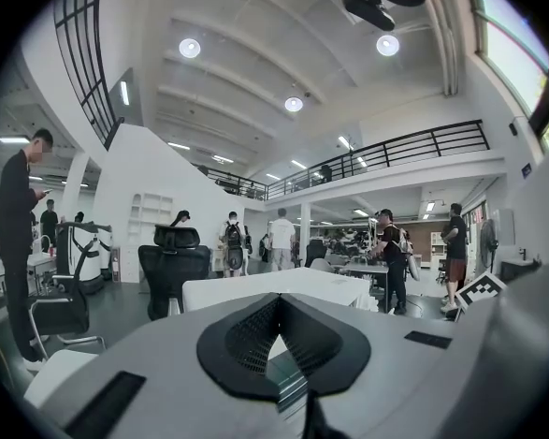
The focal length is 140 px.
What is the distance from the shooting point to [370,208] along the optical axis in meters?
5.015

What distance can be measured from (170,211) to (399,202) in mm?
7086

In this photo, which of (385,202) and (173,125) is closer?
(385,202)

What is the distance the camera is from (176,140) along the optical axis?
21.288ft

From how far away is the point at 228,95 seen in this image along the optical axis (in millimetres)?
4446

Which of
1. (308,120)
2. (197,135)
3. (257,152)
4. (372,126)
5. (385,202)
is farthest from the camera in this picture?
(257,152)

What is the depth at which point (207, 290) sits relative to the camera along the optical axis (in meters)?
0.266

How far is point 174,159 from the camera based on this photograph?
320.2 cm

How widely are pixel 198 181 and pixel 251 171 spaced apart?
5.486 m

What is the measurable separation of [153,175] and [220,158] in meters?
5.952

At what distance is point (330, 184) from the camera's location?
3953 mm

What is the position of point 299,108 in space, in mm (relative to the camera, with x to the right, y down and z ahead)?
(738, -3376, 3607)

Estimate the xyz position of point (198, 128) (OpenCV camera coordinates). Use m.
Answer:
(-3.747, -4.482, 5.852)

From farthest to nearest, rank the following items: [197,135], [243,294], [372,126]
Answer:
[197,135] > [372,126] > [243,294]

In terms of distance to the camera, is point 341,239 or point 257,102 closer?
point 341,239

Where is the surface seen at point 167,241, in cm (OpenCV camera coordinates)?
(-70.1, 13.8, 80.2)

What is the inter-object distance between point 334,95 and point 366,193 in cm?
393.5

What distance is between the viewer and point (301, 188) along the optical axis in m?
5.528

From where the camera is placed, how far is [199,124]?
18.811 ft

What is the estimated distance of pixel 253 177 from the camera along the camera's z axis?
924.6 centimetres

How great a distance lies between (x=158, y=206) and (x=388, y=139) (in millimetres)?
6202

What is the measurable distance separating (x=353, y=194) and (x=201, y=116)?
707.0 centimetres

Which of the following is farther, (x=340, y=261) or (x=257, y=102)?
(x=257, y=102)
